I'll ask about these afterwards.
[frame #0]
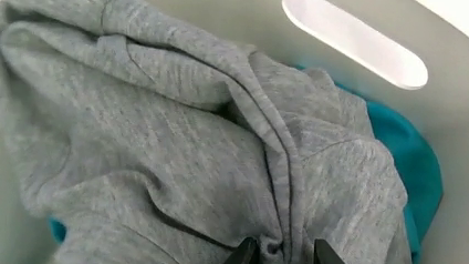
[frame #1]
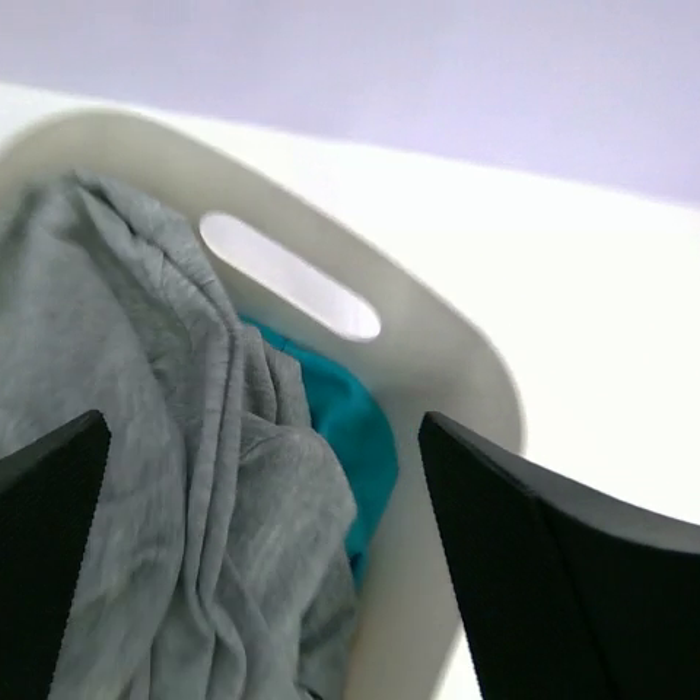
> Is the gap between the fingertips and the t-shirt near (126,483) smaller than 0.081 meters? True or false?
true
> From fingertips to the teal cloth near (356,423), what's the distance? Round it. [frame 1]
I'd put it at 0.12 meters.
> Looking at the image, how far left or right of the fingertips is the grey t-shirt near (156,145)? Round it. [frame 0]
Roughly 0.04 meters left for the grey t-shirt near (156,145).
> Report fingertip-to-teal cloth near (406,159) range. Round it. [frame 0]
roughly 0.13 meters
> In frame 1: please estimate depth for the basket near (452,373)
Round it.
It's roughly 0.21 meters from the lens.
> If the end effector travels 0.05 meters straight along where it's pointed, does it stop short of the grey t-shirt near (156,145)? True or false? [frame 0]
false
